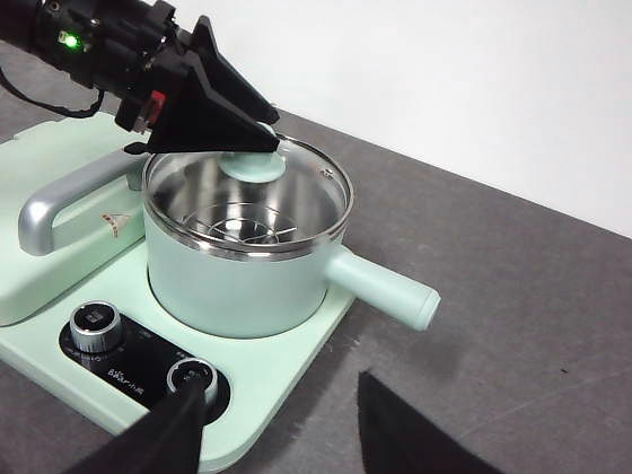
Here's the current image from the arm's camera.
[request] fingertips—the chrome handle distance? [cm] Roughly is fine.
[reply] Approximately 30 centimeters
[request] sideways offset the lid near (214, 200) vs gripper
[cm] Roughly is fine.
[reply] Left: 5 centimeters
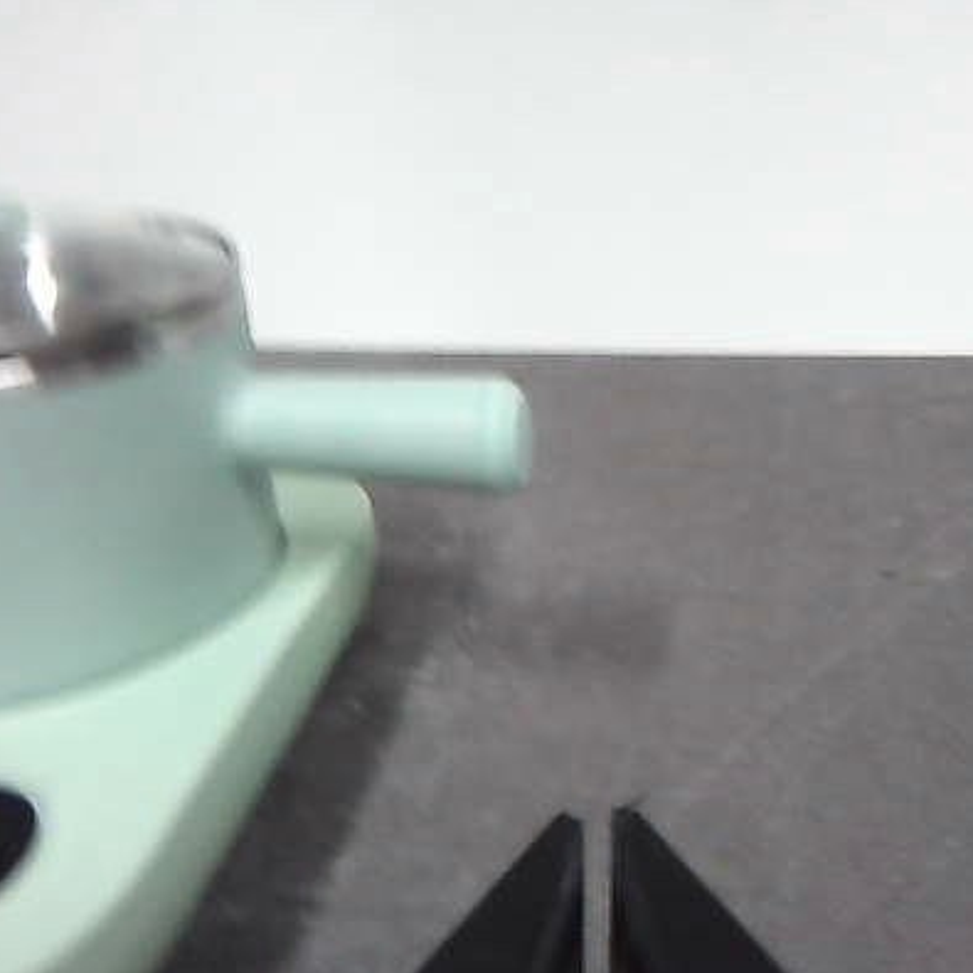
[request] fingertips—the pot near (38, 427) distance? [cm] Roughly is fine.
[reply] Approximately 20 centimeters
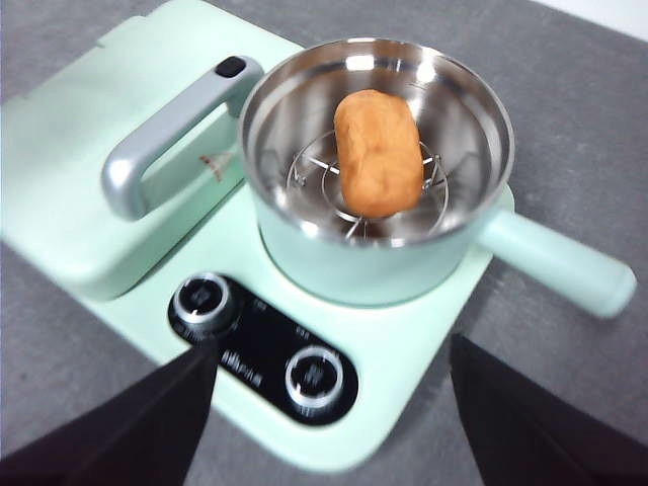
[request] fingertips—the potato distance? [cm] Roughly is fine.
[reply] Approximately 17 centimeters
